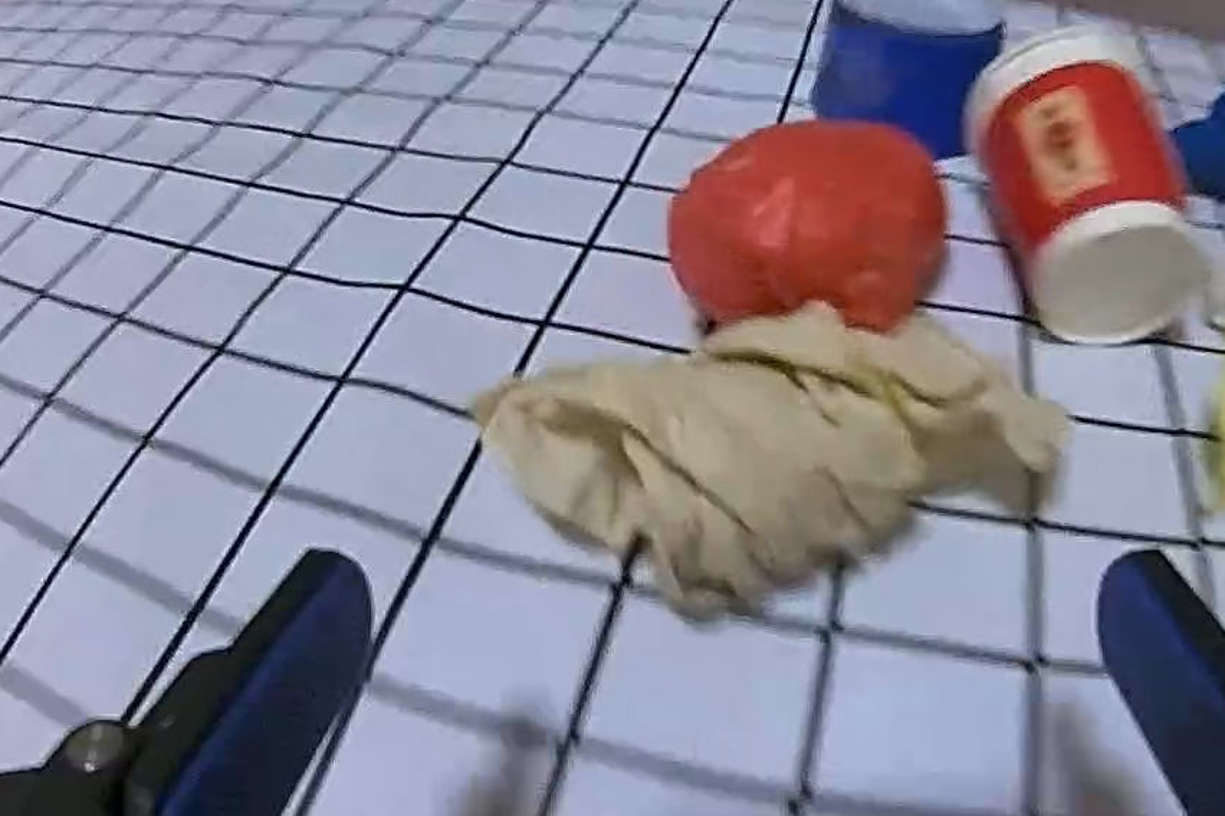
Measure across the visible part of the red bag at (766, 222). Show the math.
Real size ≈ 7.2 cm
Opposite edges: (668, 220), (948, 227)
Size in the image = sqrt((948 - 668)^2 + (227 - 220)^2) = 280 px
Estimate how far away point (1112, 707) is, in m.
0.160
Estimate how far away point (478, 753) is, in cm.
14.9
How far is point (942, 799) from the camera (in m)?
0.147
